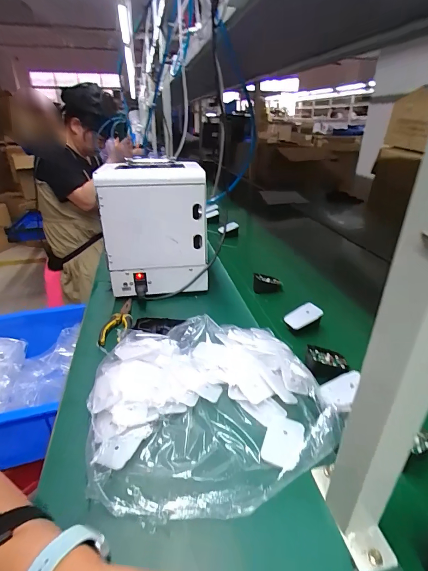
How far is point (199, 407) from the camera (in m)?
0.421
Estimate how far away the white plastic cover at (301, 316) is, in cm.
63.3
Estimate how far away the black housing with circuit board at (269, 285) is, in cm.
78.4
